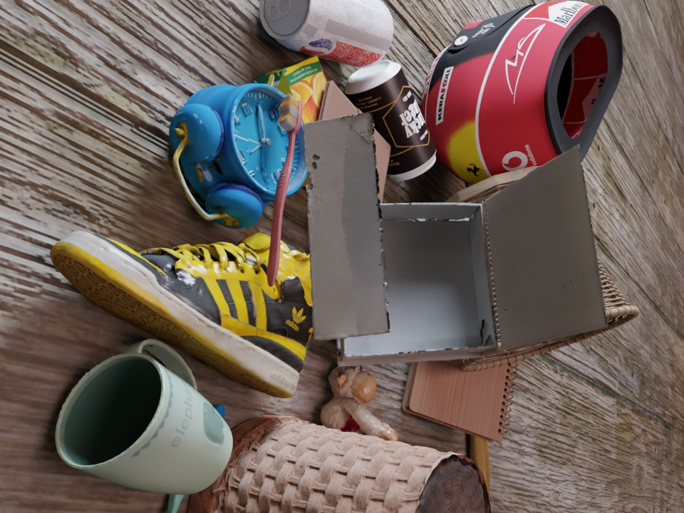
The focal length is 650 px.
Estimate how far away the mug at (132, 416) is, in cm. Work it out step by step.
Edge pixels: (54, 434), (232, 434)
Real span across the view ≈ 13.1 cm
Apparent span = 232 - 54 = 178 px
Distance = focal length × real span / apparent span = 650 × 13.1 / 178 = 47.8 cm
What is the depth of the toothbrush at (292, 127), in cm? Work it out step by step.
Edge pixels: (288, 94), (274, 284)
Real span across the view ≈ 16.0 cm
Apparent span = √((288 - 274)² + (284 - 94)²) = 191 px
Distance = focal length × real span / apparent span = 650 × 16.0 / 191 = 54.5 cm
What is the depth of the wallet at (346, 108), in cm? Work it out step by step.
Edge pixels: (328, 81), (381, 200)
Real span across the view ≈ 13.7 cm
Apparent span = √((381 - 328)² + (200 - 81)²) = 130 px
Distance = focal length × real span / apparent span = 650 × 13.7 / 130 = 68.5 cm
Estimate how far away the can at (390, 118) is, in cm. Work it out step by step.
Edge pixels: (366, 66), (420, 175)
Real span across the view ≈ 14.4 cm
Apparent span = √((420 - 366)² + (175 - 66)²) = 122 px
Distance = focal length × real span / apparent span = 650 × 14.4 / 122 = 76.7 cm
